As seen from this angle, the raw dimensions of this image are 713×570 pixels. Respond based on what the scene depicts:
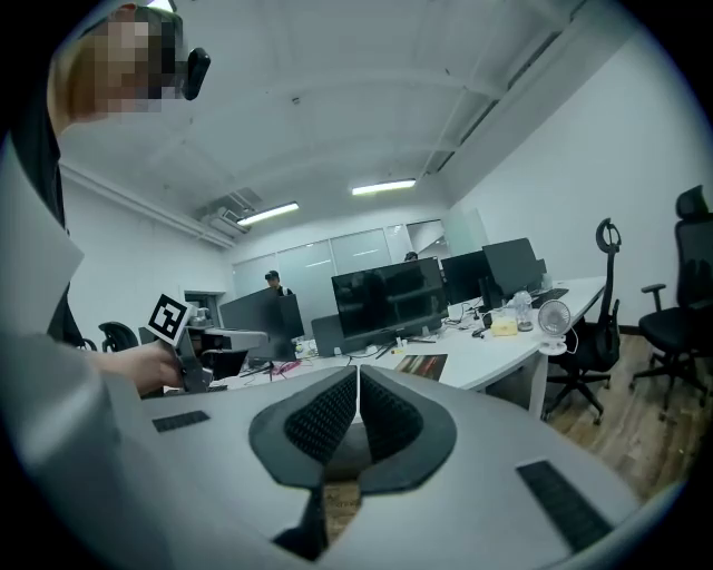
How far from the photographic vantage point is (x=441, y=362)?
23.81 inches

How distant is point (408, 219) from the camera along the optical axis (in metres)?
3.48

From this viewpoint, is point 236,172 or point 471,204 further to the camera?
point 471,204

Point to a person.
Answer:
(272, 279)

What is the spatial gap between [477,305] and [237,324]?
5.800 feet

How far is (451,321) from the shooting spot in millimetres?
1100

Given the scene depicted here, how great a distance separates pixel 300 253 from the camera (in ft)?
11.04

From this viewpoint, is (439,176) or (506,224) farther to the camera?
(439,176)

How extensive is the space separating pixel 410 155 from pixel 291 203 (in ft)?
8.43

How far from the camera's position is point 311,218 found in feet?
11.18

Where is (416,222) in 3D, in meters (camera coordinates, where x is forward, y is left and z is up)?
(3.475, -1.229, 1.345)

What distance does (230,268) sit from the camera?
3296mm

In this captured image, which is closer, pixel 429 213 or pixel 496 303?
pixel 496 303

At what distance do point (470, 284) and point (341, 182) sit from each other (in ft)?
11.38

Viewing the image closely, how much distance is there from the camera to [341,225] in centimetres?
342.3

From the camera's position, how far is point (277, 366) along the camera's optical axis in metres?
0.88

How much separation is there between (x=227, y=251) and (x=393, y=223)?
3884 millimetres

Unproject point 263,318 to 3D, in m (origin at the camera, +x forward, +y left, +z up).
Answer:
(0.760, 0.481, -0.179)
